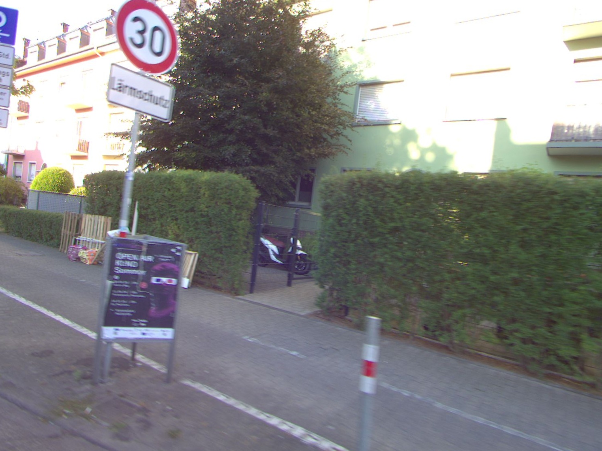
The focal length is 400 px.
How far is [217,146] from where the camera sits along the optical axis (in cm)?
1167

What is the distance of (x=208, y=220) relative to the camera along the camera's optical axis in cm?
798

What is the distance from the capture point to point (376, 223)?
19.9ft

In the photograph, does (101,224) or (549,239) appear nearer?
(549,239)

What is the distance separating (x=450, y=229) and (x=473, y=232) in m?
0.29

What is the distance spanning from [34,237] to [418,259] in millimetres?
12255

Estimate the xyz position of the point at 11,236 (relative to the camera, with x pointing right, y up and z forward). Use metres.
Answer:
(-10.02, -0.35, 13.30)

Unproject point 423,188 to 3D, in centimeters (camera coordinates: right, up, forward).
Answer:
(171, 50, 572)

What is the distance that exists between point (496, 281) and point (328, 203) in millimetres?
2628

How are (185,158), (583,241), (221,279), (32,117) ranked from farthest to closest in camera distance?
(32,117)
(185,158)
(221,279)
(583,241)

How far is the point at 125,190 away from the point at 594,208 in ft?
29.9

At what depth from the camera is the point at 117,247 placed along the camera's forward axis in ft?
29.6

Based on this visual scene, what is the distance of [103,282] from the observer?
294 inches

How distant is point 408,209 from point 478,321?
173cm

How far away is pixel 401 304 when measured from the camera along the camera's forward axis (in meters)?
6.08

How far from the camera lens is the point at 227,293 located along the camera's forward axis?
26.6 feet

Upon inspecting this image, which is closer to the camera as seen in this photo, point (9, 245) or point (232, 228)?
point (232, 228)

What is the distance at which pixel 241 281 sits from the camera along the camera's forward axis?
8013 millimetres

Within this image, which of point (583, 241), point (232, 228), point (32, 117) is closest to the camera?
point (583, 241)

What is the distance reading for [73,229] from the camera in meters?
10.7

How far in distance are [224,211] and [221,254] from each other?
0.89m

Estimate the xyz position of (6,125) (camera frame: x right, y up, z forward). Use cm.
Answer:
(-351, 115, 461)

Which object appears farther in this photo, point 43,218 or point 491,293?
point 43,218
